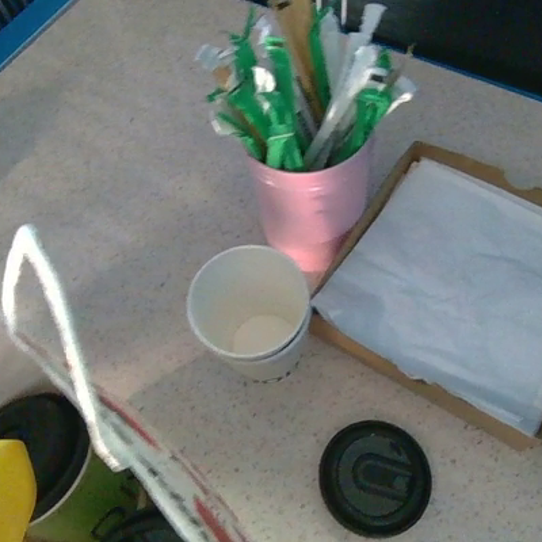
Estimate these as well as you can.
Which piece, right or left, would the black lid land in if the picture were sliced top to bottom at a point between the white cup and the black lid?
Right
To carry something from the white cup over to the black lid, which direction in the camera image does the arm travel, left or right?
Right
